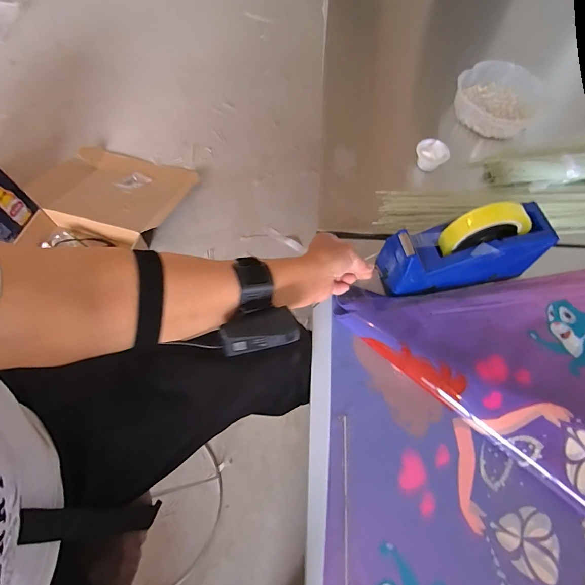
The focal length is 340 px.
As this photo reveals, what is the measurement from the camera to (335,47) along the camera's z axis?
53.31 inches

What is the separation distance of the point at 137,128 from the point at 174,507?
4.190 feet

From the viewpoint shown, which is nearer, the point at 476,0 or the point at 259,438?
the point at 259,438

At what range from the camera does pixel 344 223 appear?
532mm

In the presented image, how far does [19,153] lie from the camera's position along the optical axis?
3.885 feet

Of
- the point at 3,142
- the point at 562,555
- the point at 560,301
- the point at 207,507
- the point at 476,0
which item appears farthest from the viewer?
the point at 476,0

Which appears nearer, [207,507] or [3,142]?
[207,507]

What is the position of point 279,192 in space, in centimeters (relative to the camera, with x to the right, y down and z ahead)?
(-4.4, -32.7, 112.0)

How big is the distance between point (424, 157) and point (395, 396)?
401 millimetres

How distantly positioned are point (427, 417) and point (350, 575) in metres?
0.19

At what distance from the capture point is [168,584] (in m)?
0.70

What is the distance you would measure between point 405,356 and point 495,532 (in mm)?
206

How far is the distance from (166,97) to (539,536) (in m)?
1.61

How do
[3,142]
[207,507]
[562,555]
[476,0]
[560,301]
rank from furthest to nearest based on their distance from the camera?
[476,0] → [3,142] → [207,507] → [560,301] → [562,555]

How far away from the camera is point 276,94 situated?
1.44 metres

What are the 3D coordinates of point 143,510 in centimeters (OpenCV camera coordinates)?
(-17.5, 25.6, 40.2)

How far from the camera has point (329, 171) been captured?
0.62 meters

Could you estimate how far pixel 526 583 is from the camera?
1.160ft

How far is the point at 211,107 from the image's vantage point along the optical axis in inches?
52.97

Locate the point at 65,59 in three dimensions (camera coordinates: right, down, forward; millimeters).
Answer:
(-916, -943, 1383)

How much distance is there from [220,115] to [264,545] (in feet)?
4.56

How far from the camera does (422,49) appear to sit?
180.6 centimetres

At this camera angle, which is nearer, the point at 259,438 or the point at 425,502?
the point at 425,502
